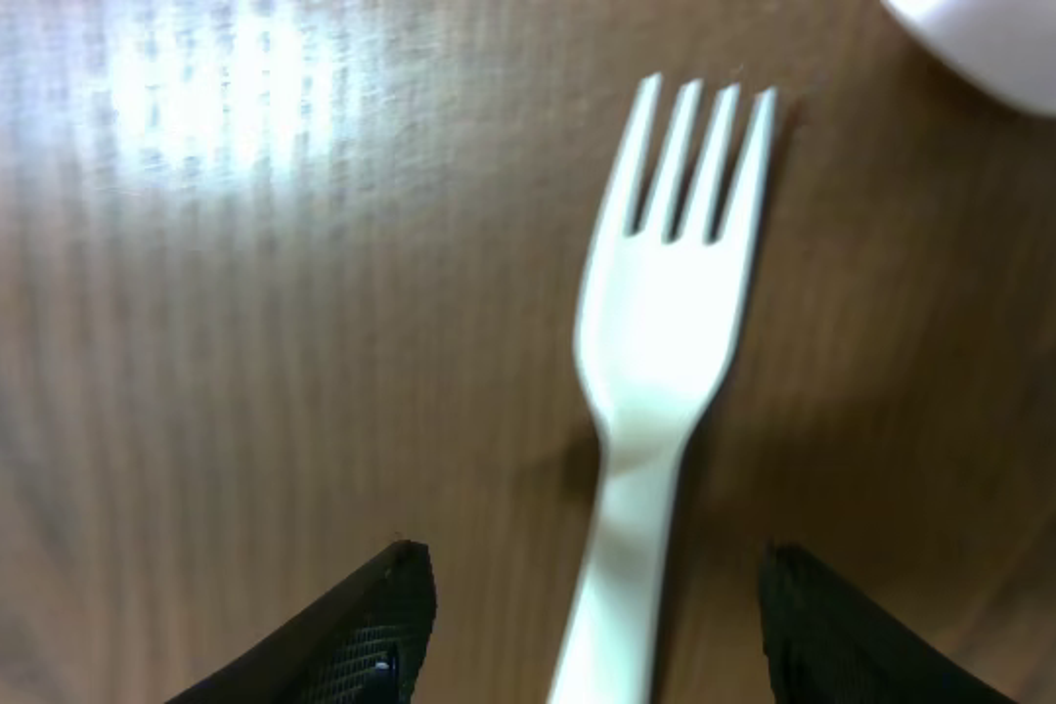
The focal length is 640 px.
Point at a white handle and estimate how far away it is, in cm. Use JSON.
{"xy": [611, 632], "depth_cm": 13.1}
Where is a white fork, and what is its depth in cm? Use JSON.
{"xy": [663, 284], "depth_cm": 10.6}
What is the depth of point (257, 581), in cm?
13.2
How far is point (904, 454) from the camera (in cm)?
11.7
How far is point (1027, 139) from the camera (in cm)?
9.7
